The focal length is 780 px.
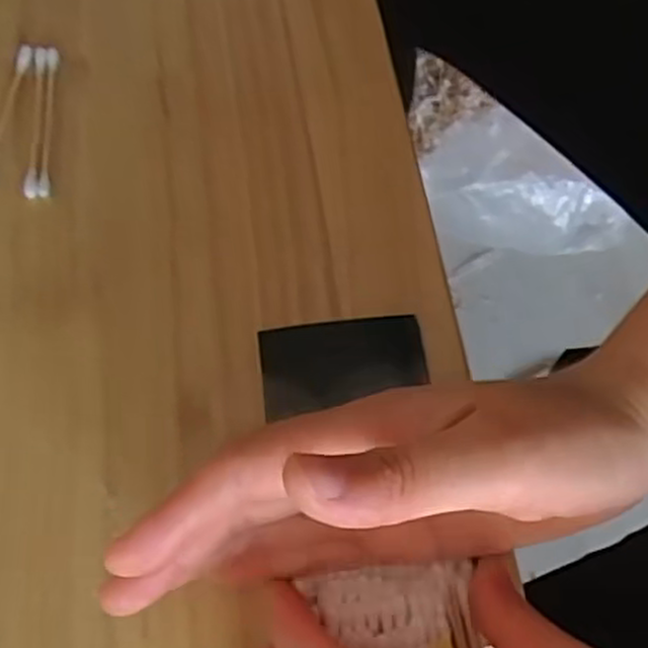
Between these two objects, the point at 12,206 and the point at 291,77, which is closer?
the point at 12,206

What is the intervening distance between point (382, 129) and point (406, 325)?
0.282 feet

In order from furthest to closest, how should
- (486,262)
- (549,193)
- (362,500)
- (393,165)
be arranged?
(486,262) → (549,193) → (393,165) → (362,500)

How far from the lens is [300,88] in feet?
1.10

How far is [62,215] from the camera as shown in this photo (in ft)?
0.99

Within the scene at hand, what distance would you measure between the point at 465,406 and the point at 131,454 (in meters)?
0.12

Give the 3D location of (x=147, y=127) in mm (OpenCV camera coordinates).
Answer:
(-73, -81, 324)

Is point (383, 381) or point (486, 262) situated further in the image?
point (486, 262)

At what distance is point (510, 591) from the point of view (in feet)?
0.81

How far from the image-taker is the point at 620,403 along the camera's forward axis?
211 mm

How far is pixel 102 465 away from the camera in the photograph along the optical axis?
0.876ft

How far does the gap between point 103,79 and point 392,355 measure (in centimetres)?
16.9

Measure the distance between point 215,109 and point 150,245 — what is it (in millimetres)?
69

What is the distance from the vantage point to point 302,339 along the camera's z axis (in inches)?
11.41

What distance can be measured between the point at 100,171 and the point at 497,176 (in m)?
0.50

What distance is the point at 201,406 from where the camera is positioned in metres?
0.28

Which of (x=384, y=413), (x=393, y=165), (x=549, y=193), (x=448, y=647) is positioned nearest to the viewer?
(x=384, y=413)

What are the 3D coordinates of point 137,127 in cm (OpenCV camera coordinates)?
(-7.7, -8.1, 32.4)

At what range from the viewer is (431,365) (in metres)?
0.29

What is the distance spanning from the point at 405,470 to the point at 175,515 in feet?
0.22

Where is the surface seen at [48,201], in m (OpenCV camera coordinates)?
(-0.108, -0.048, 0.305)

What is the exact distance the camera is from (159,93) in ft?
1.07
